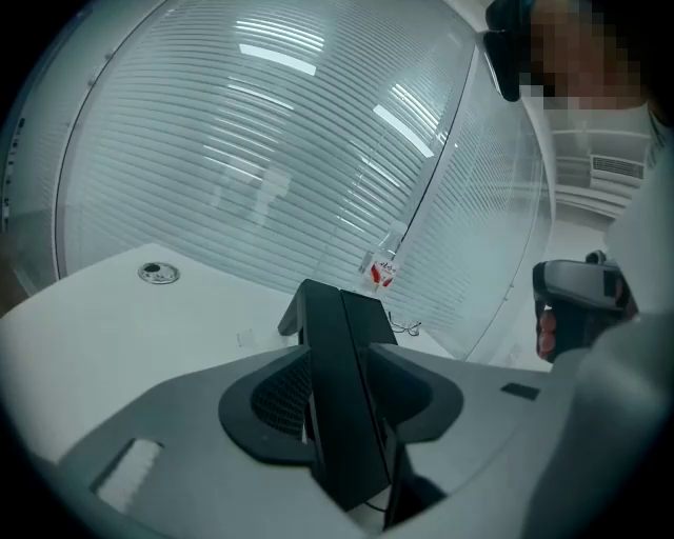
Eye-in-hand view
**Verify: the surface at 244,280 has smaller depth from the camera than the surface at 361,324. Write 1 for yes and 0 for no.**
0

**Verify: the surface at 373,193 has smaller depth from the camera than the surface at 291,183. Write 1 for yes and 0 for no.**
0

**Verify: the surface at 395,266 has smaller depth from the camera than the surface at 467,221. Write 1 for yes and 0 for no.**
1

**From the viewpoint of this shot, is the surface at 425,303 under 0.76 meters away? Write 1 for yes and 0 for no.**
1

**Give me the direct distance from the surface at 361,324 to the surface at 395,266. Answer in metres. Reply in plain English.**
Close to 0.143 meters.

